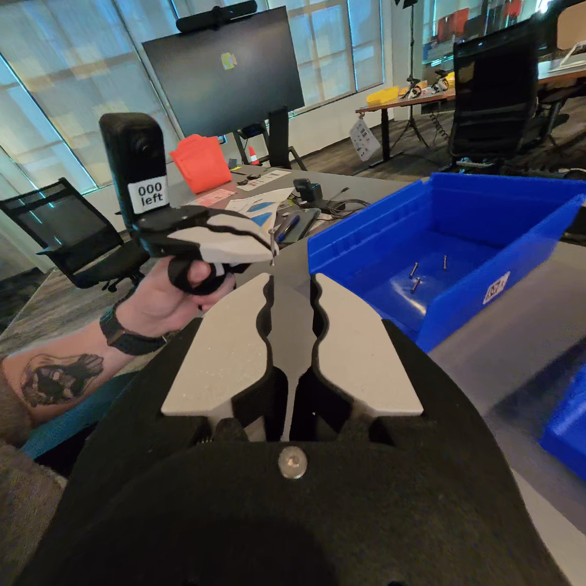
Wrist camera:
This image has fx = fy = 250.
**Please identify which of the spot at pixel 94,226 and the spot at pixel 86,19 is nearest the camera.**
spot at pixel 94,226

**Compute the depth of the spot at pixel 204,99 in camera coordinates. In metres, please. Roughly is fine. Leave out the unit.**
2.9

**From where this photo was taken, how far away is the spot at pixel 9,267 in metres? Roughly is fine. Leave out the unit.**
3.5

**So how far away from us is the spot at pixel 513,40 in this picture in metres? Roughly is fine. Leave out the unit.**
1.3

